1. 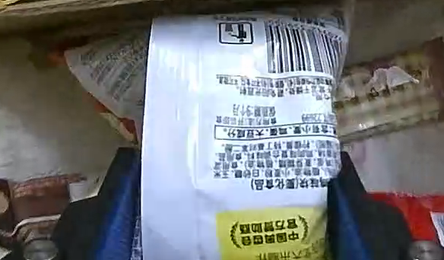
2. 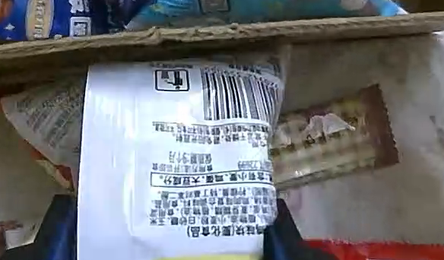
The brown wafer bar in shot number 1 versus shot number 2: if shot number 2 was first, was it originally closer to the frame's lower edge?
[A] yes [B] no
[A]
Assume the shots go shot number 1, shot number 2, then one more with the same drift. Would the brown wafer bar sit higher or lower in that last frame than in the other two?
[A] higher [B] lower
[B]
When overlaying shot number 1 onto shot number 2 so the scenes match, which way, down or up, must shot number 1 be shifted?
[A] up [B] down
[B]
